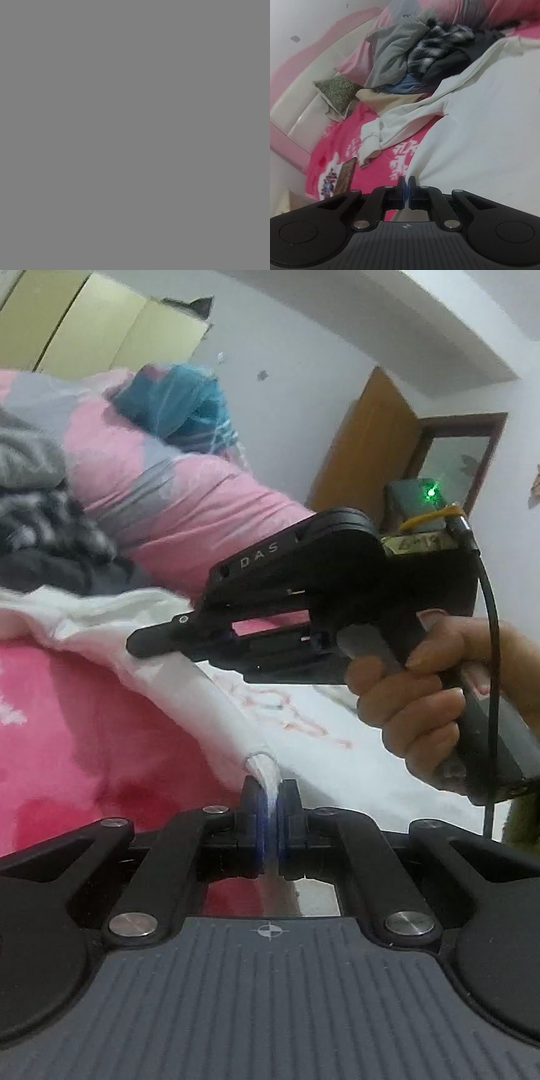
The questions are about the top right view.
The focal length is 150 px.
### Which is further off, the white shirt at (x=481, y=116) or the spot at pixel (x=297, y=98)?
The spot at pixel (x=297, y=98).

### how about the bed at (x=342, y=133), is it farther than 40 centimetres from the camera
Yes.

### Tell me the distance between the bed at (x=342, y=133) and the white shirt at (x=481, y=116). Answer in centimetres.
57.1 centimetres.

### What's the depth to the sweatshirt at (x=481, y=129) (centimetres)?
22.3 centimetres.

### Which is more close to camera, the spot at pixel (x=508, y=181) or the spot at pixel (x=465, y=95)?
The spot at pixel (x=508, y=181).

